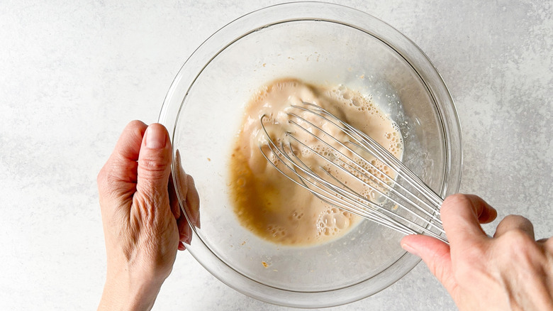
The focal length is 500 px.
Depth reading at the metal whisk at (353, 167)?

around 14.2 inches

How far into the scene is the bowl interior, counting from the camera?

around 15.6 inches

Give an estimate of the distance between the metal whisk at (353, 167) and pixel (273, 99).

around 3.5 inches

